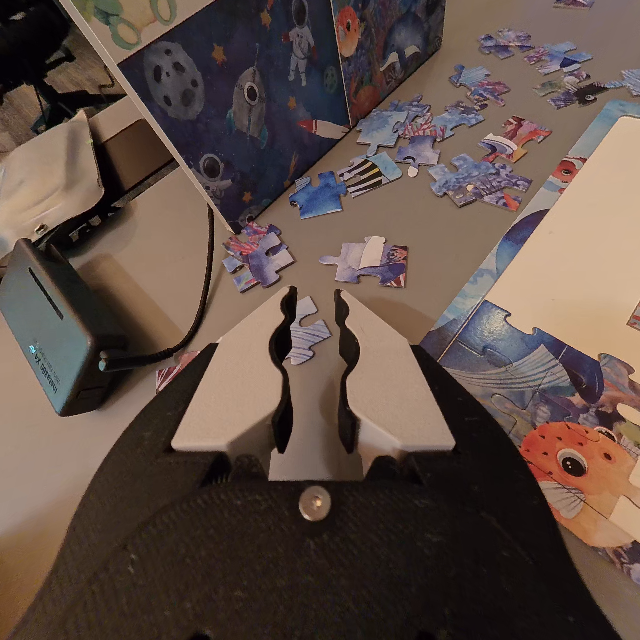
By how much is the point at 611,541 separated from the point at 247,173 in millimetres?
287

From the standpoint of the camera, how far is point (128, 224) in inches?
9.61

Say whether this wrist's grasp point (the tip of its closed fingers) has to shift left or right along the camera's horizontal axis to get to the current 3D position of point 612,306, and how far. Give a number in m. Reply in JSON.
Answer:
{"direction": "right", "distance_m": 0.170}

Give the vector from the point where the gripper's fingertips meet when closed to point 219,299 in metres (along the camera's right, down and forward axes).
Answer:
(-0.074, -0.001, 0.046)

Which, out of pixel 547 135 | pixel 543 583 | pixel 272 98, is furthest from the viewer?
pixel 547 135

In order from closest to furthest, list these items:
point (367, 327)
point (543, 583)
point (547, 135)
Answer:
point (543, 583) < point (367, 327) < point (547, 135)

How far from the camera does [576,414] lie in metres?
0.138

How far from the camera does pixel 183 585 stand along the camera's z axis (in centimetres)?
4.1

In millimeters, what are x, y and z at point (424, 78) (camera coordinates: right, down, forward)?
(104, -241, 268)

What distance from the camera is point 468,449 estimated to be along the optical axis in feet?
0.208

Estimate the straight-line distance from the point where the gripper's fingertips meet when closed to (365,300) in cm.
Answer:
4.2

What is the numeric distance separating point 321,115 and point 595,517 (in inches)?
11.93

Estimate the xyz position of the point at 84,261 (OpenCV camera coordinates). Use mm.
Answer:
(-205, -51, 234)

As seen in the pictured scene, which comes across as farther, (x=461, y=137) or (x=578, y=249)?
(x=461, y=137)

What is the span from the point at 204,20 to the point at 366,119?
0.154 m

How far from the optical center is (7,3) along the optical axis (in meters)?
1.130

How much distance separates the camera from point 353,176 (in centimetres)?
22.8

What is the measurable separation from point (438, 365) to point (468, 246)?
0.444ft

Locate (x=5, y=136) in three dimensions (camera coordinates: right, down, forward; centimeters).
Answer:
(-207.9, -121.4, 177.3)

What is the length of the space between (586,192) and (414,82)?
19.1 cm

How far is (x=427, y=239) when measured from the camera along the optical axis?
0.636 feet

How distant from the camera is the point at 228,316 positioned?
19.2cm

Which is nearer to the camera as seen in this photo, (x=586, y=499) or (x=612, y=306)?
(x=586, y=499)

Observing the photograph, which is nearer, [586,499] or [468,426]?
[468,426]

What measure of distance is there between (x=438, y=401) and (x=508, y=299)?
13.0 cm

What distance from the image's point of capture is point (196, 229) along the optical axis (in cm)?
23.0

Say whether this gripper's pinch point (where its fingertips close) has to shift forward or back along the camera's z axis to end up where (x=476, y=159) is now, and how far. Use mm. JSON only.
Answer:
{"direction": "forward", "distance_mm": 65}
